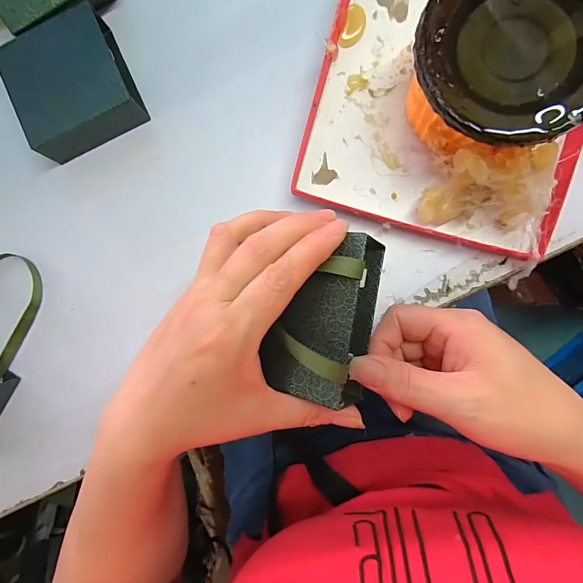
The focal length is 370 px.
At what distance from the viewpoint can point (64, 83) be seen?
11.12 inches

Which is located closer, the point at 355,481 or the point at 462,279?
the point at 462,279

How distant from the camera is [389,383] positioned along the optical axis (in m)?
0.206

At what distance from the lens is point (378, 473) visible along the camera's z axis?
13.75 inches

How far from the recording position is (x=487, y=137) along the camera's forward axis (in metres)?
0.218

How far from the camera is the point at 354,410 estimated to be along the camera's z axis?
0.212 meters

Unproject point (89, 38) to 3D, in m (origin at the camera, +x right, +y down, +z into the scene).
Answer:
(-0.160, -0.201, 0.280)

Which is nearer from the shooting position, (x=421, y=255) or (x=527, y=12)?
(x=527, y=12)

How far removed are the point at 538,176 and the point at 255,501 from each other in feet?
1.299

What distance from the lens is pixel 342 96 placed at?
0.289 m

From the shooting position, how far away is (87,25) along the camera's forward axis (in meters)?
0.280

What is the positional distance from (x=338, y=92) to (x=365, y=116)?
0.028 m

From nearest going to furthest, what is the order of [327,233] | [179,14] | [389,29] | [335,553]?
[327,233], [335,553], [389,29], [179,14]

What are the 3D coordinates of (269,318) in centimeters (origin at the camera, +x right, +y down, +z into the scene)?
(-1.1, 1.3, 18.5)

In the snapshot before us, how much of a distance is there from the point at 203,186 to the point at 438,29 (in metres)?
0.220

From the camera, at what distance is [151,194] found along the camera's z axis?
1.077 ft

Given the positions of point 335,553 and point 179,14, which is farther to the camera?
point 179,14

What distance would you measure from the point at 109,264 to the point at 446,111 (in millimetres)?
287

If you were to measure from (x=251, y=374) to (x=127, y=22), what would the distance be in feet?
1.093

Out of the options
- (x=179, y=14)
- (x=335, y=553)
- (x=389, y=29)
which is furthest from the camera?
(x=179, y=14)

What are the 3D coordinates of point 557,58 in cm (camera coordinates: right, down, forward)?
(15.8, -13.9, 21.7)

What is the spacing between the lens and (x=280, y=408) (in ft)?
0.674

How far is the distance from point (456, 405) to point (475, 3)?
0.771 ft
